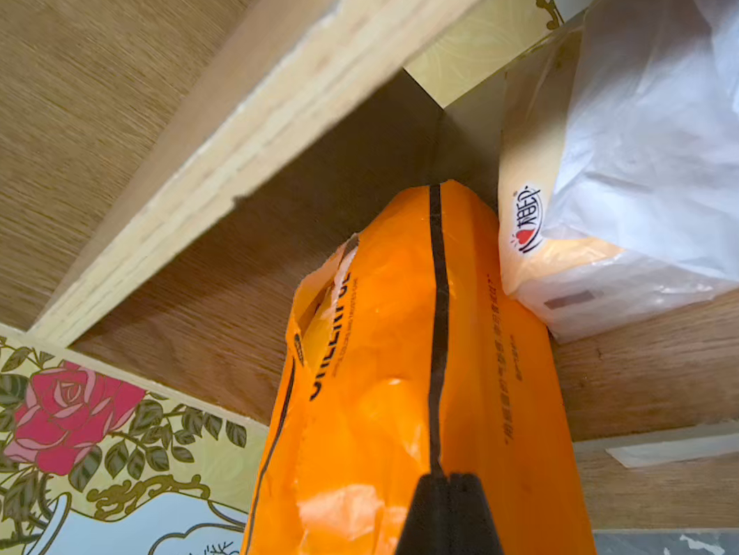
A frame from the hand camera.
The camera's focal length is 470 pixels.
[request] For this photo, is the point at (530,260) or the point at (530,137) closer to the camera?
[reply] the point at (530,260)
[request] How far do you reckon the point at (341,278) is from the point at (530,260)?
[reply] 0.066 m
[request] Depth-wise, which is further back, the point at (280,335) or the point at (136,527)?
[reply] the point at (136,527)
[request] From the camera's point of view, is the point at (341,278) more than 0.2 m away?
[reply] no
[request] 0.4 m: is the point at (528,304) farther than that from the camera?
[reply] no
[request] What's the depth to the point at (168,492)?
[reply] 0.645 m
